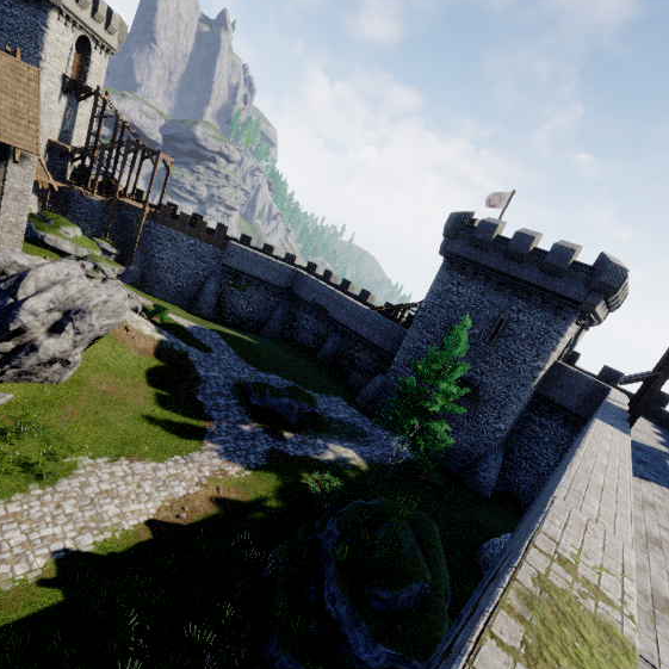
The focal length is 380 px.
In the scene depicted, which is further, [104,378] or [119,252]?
[119,252]

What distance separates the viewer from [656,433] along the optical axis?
70.9ft

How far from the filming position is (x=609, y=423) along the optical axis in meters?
11.9

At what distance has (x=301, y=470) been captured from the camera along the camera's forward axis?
20.2m

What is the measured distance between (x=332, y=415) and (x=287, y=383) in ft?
14.5

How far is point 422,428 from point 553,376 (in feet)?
39.5

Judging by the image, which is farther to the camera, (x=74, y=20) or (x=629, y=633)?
(x=74, y=20)

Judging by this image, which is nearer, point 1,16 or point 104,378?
point 104,378

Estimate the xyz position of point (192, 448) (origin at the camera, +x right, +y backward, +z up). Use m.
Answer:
(-7.02, -18.48, -5.68)

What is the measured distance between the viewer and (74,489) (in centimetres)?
1359

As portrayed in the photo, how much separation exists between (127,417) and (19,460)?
491cm

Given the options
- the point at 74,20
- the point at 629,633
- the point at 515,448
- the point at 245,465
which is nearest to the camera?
the point at 629,633

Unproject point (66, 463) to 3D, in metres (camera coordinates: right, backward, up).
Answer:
(-10.44, -14.43, -5.03)

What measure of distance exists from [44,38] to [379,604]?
4780 cm

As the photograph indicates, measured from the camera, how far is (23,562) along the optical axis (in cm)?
1075

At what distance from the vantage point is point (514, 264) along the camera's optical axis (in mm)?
26180

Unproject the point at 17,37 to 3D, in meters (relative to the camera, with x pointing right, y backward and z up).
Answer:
(-27.08, -32.95, 25.23)

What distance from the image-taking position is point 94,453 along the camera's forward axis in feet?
50.8

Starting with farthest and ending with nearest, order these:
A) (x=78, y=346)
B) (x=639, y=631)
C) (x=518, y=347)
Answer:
(x=518, y=347) → (x=78, y=346) → (x=639, y=631)

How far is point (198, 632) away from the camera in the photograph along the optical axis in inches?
435

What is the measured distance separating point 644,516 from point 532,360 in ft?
59.6

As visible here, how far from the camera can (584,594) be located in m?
3.29

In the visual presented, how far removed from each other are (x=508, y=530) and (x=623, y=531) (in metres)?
23.1
